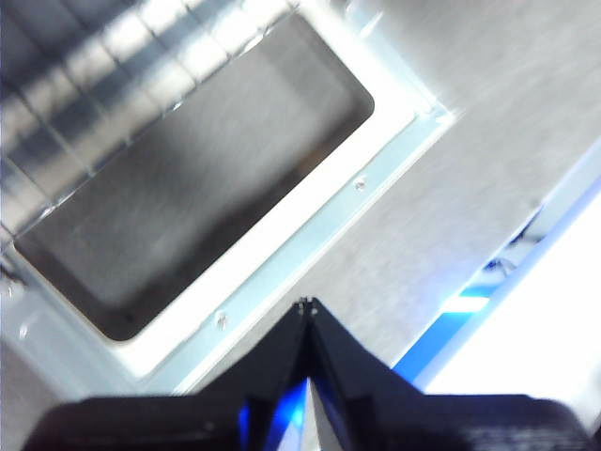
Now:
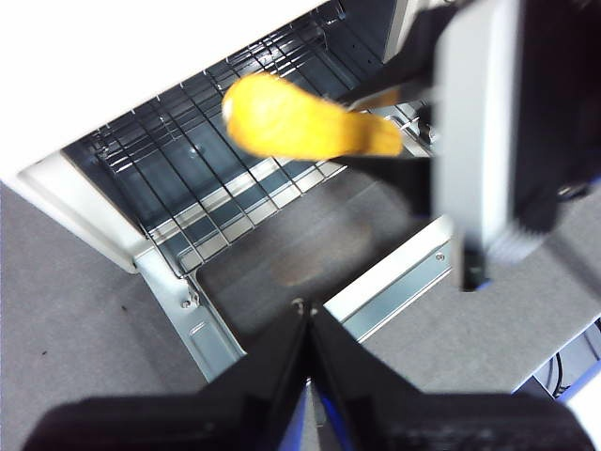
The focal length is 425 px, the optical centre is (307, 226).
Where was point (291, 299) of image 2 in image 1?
[169, 250]
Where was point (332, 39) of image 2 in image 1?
out of view
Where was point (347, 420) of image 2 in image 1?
on the gripper
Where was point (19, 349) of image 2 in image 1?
out of view
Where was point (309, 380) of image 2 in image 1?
on the gripper
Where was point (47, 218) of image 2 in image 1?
out of view
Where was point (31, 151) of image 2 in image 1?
out of view
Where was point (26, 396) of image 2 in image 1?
out of view
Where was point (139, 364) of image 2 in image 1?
out of view
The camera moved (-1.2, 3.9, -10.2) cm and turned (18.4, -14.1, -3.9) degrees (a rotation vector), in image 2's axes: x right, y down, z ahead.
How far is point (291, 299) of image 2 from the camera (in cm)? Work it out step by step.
Same point in image 1: (169, 250)
Lens distortion: small
Without the rotation = (169, 250) rotated by (-18.4, 14.1, 3.9) degrees = (267, 384)
Shift in y = 384 - 299 = 85 px
Pixels from centre = 384 - 226 = 158 px
Depth = (focal length × move down - pixels from centre × move ahead) / shift = (425 × 3.9 - 158 × (-10.2)) / 85 = (1657.5 - (-1611.6)) / 85 = 3269.1 / 85 = 38.5 cm
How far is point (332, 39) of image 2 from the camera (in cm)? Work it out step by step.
Same point in image 1: out of view, so can't triangulate
Depth by eye ≈ 44.5 cm
